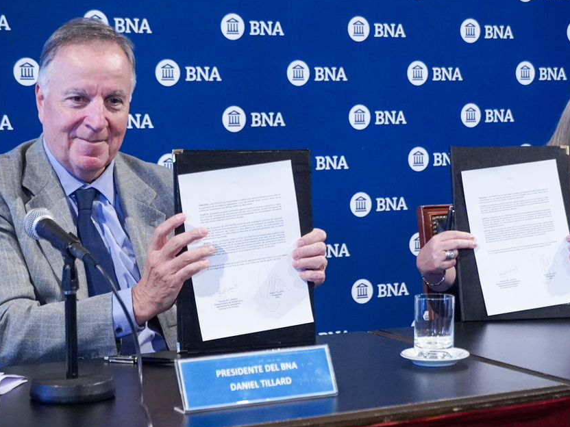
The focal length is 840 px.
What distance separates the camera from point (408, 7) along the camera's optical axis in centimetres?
367

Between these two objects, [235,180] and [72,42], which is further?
[72,42]

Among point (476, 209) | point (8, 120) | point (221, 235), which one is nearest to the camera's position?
point (221, 235)

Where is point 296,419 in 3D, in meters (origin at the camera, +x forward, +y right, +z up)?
(1.18, 0.02, -0.29)

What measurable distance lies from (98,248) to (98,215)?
11 centimetres

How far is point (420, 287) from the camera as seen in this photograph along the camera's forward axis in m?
3.76

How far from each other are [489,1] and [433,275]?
7.11 ft

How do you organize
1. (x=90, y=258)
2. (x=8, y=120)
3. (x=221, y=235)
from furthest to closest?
(x=8, y=120)
(x=221, y=235)
(x=90, y=258)

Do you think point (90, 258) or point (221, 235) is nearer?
point (90, 258)

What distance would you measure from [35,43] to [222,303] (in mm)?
2024

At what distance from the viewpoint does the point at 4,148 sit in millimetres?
3208

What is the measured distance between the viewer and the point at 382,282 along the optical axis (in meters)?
3.69

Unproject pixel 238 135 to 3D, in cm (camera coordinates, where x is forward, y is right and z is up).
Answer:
(348, -19, 32)

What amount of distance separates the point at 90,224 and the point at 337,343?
65cm

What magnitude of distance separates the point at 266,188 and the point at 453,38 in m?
2.37

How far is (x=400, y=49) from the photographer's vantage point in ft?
12.0

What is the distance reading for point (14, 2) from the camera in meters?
3.21

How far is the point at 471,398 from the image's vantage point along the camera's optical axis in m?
1.28

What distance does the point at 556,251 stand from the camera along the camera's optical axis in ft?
6.34

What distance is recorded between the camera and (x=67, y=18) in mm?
3266

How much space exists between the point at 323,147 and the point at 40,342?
6.77ft

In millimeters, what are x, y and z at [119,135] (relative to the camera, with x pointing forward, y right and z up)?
(2030, -396, 188)

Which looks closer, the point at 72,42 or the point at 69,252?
the point at 69,252
